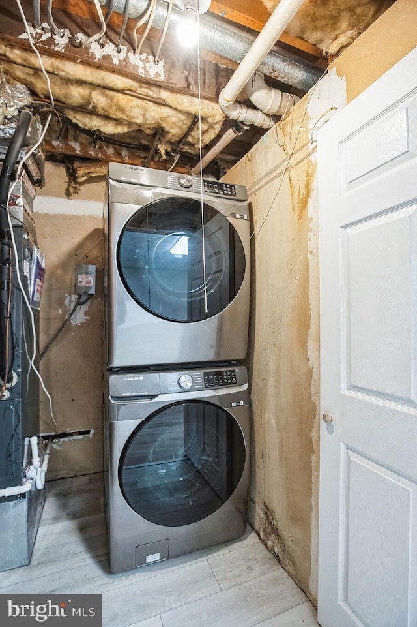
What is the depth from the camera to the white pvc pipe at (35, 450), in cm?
144.4
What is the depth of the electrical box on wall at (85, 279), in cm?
204.3
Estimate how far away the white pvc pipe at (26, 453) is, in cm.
141.5
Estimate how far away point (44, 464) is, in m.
1.499
